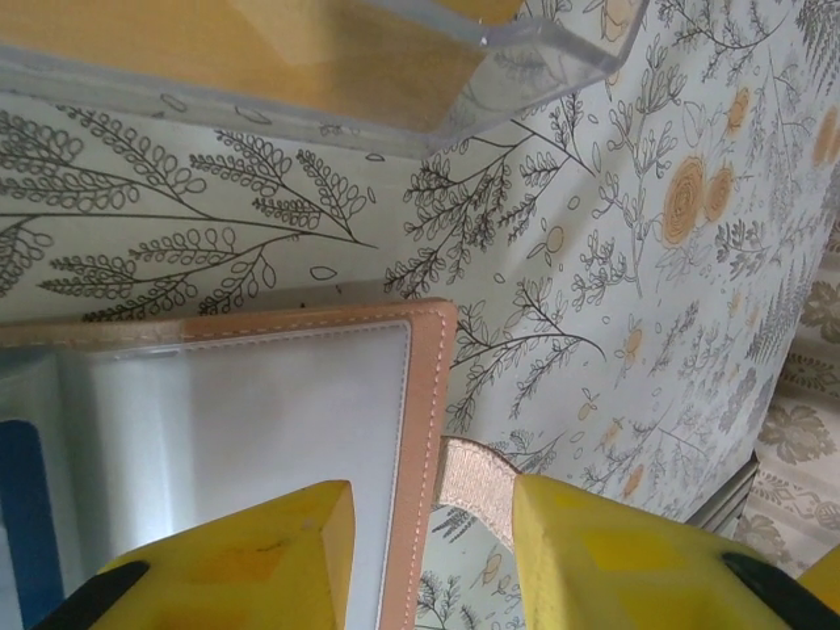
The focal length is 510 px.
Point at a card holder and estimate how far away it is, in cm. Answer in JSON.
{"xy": [181, 423], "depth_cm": 8.7}
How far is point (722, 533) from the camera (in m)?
0.55
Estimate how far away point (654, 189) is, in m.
0.20
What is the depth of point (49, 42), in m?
0.07
